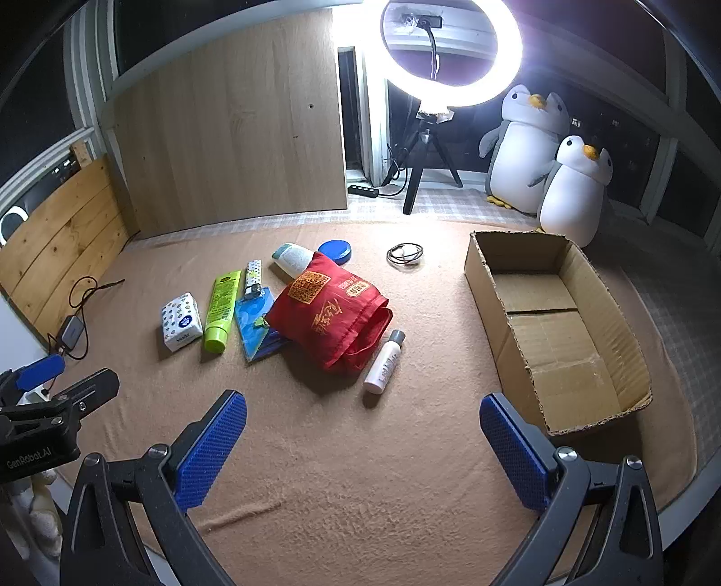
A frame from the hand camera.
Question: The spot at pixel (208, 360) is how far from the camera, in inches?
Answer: Approximately 11.9 inches.

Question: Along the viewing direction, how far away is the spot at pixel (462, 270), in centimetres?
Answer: Roughly 37.2 centimetres from the viewpoint.

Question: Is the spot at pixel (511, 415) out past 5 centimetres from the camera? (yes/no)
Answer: yes

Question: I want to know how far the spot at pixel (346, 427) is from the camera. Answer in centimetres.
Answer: The depth is 24.4 centimetres.

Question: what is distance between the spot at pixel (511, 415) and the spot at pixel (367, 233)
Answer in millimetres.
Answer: It comes to 396 millimetres.

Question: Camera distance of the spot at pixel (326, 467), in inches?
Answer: Somewhere near 8.6 inches.

